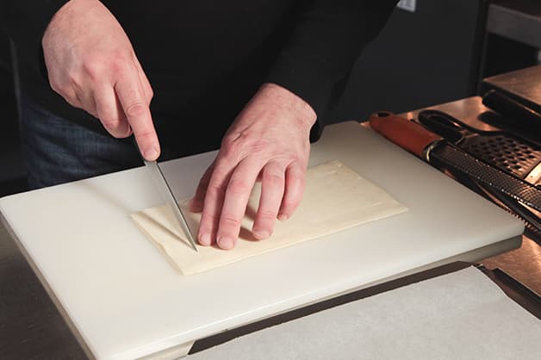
How far away from the viewer does the knife @ (170, 199) sit?
A: 117.4 centimetres
B: 67.5 centimetres
A
